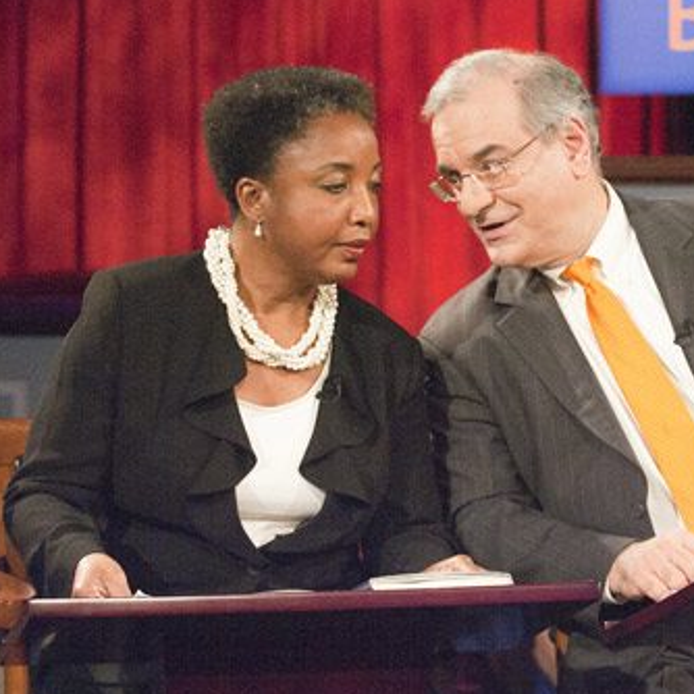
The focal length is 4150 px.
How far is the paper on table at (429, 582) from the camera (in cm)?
469.5
